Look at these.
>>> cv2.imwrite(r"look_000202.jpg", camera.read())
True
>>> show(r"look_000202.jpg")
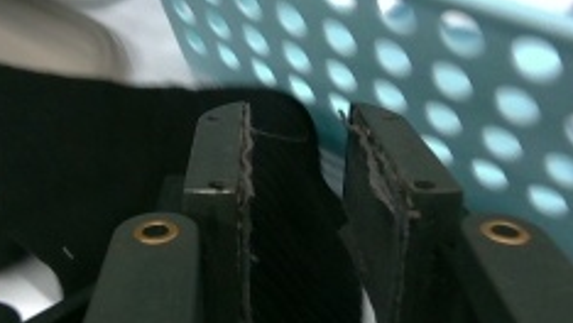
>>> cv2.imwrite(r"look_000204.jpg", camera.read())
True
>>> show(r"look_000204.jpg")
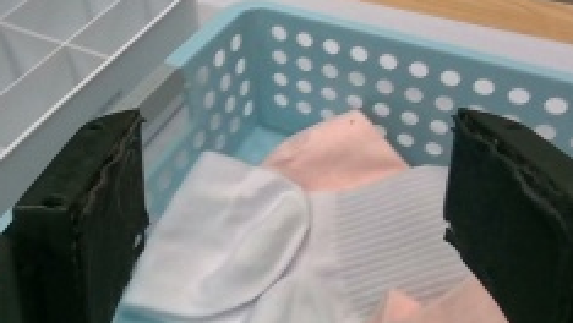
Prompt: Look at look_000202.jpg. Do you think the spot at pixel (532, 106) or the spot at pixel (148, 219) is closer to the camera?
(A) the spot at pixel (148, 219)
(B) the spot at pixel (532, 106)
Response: (A) the spot at pixel (148, 219)

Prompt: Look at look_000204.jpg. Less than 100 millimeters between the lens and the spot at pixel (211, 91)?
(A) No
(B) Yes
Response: (A) No

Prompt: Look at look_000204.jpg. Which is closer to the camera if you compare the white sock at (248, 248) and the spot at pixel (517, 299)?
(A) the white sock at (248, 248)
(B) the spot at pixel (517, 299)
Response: (B) the spot at pixel (517, 299)

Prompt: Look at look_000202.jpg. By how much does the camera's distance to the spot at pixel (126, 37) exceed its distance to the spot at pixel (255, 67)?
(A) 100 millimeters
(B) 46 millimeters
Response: (B) 46 millimeters

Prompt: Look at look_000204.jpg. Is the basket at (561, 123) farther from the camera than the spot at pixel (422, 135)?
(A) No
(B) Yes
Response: (A) No

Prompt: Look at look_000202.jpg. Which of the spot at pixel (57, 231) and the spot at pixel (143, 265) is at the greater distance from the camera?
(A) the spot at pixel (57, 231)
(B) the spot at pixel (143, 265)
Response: (A) the spot at pixel (57, 231)

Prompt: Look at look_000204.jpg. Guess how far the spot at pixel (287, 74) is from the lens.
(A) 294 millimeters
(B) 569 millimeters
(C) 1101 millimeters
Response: (A) 294 millimeters

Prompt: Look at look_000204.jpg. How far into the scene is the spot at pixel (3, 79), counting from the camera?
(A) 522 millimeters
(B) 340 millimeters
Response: (B) 340 millimeters

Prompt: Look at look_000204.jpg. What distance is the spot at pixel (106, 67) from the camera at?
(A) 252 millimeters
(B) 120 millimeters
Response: (A) 252 millimeters

